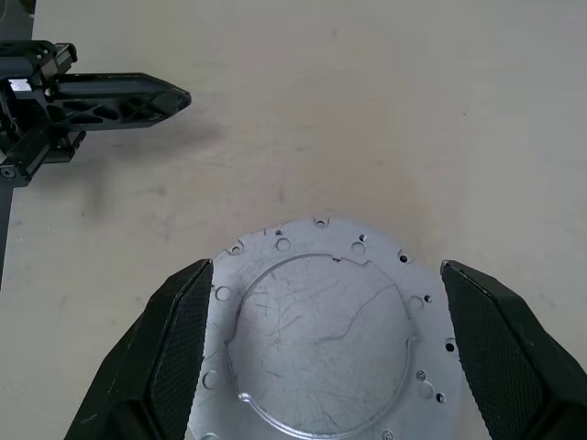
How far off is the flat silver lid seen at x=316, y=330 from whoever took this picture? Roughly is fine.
Around 11 centimeters.
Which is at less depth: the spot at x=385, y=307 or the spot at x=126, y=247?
The spot at x=385, y=307.
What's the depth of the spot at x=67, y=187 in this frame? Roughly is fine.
Around 21 centimeters.
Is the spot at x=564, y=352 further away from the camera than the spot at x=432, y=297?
No.
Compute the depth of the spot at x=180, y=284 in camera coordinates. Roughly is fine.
Around 9 centimeters.
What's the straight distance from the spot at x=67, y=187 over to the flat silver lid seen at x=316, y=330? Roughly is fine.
Around 18 centimeters.
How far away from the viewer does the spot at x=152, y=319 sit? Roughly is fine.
Around 7 centimeters.
